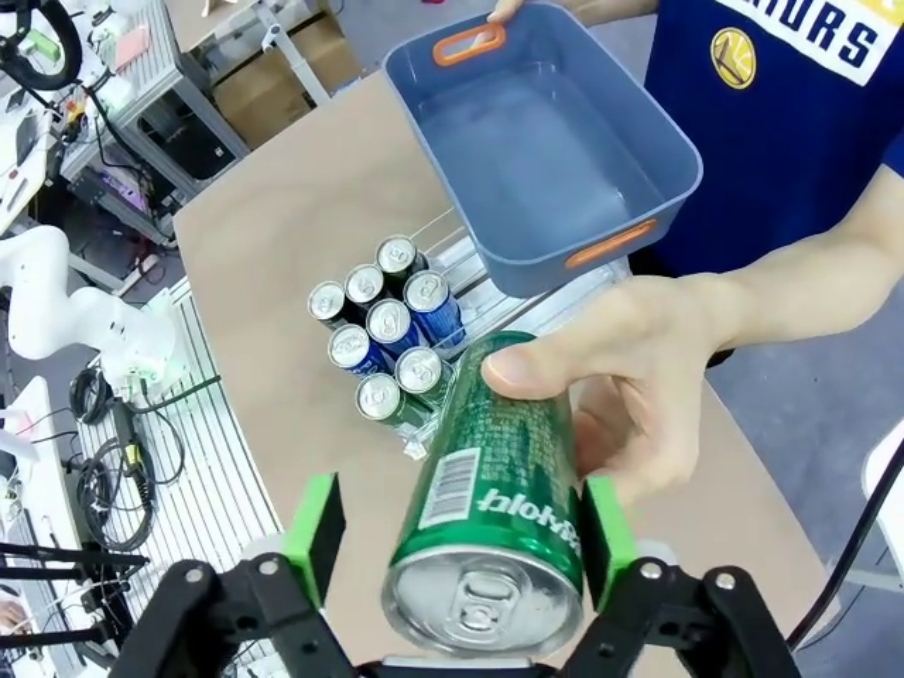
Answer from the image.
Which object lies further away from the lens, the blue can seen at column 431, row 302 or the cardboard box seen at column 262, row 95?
The cardboard box.
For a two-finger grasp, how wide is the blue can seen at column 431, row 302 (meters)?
0.06 m.
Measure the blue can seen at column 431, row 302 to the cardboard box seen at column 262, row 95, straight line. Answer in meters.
1.99 m.
